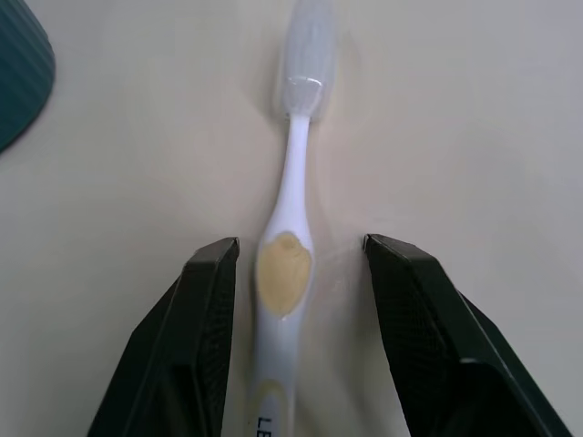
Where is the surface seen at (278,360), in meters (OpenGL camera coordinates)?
(-0.002, -0.034, -0.086)

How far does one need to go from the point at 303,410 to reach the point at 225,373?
0.082 feet

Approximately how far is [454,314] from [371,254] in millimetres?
40

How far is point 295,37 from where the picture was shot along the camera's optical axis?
114 millimetres

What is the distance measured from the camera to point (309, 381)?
93 mm

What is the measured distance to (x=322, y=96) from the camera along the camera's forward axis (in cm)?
11.3

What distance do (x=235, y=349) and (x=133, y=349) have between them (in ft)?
0.127

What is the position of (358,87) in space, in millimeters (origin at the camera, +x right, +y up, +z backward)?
(25, 46, -127)

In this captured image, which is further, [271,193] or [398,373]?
[271,193]

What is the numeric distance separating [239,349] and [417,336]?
0.049 metres

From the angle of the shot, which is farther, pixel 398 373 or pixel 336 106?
pixel 336 106

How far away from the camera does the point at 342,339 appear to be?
97 millimetres

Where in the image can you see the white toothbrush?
[290, 228]

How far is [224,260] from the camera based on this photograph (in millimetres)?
87

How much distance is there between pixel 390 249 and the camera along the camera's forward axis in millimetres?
86

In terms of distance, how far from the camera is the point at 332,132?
0.121 meters

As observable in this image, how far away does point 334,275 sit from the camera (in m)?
0.103
